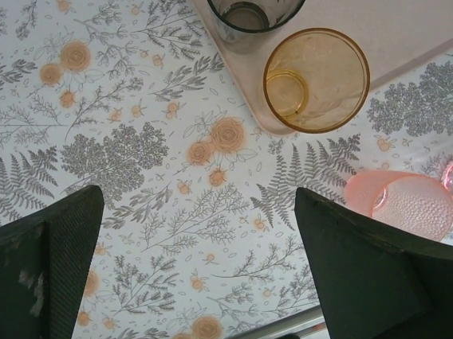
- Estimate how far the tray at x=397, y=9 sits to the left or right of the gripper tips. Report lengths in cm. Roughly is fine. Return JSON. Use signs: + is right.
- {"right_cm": 24}
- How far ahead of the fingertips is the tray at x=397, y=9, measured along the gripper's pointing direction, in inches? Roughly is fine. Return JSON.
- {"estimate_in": 11}
